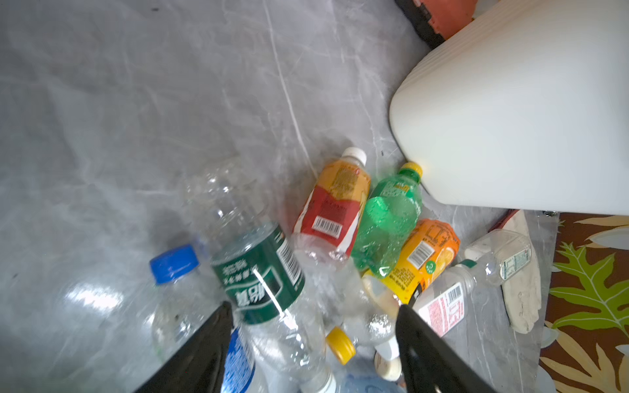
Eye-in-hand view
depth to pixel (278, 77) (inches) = 9.7
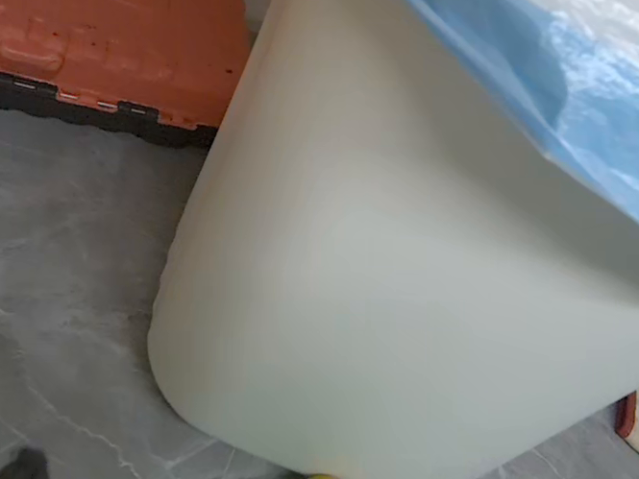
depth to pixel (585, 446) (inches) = 18.0
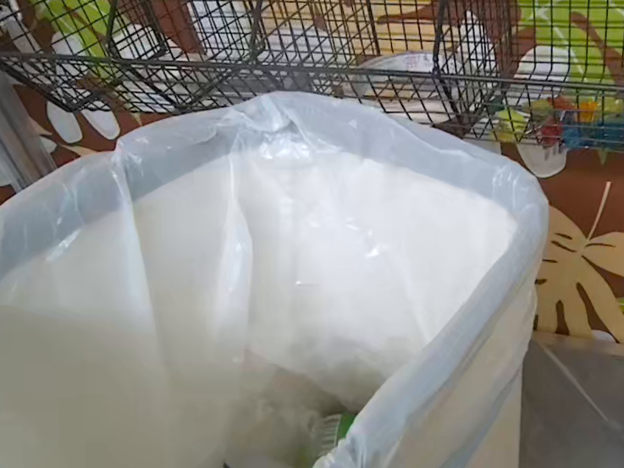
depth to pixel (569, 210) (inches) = 19.3
